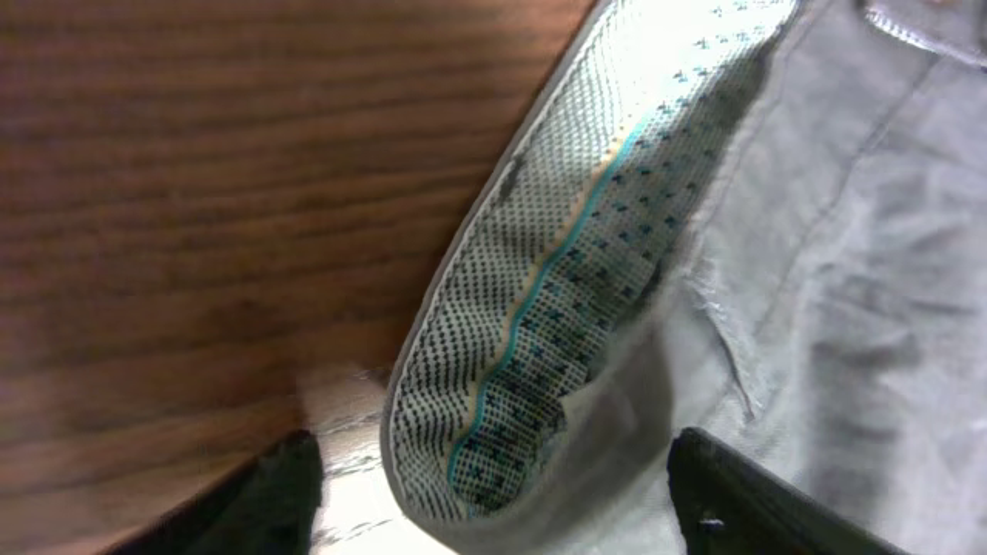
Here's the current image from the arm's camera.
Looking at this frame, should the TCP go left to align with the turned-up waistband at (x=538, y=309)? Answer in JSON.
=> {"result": false}
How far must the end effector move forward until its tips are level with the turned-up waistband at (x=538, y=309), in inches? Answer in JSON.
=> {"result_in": 1.2}
